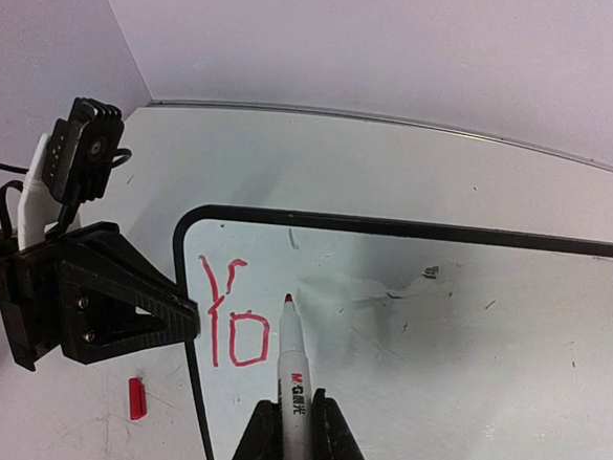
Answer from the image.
Depth to point 259,41, please.
53.4 centimetres.
Depth difference? point 352,187 vs. point 310,310.
27.8 centimetres.
Which of point 352,298 and point 53,434 is at the front, depth-wise?
Point 352,298.
What's the z-distance of point 79,338 from the camera?
16.5 centimetres.
Estimate the camera's range to point 531,293.
13.3 centimetres.
In the actual world, point 259,41 is how far from point 79,338?
52.5 centimetres.
Distance between point 310,310 and point 53,434 please
35.1 centimetres.
